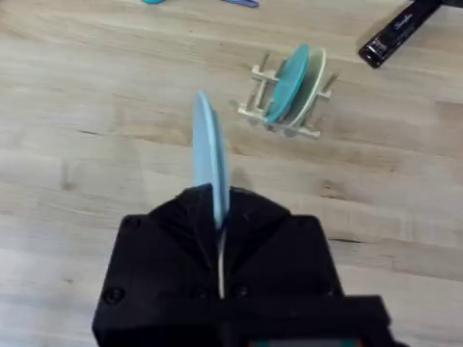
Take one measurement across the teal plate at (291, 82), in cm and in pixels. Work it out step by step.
Real span ≈ 11.2 cm
Opposite edges: (274, 122), (302, 44)
Apparent span = √((302 − 274)² + (122 − 44)²) = 83 px
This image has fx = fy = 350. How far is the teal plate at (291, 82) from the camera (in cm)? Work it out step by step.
Depth = focal length × real span / apparent span = 350 × 11.2 / 83 = 47.2 cm
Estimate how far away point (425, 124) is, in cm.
55.1
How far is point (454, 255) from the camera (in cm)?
50.6
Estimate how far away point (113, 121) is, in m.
0.53
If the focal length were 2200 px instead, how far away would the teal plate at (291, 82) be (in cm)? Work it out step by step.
Depth = focal length × real span / apparent span = 2200 × 11.2 / 83 = 296.9 cm
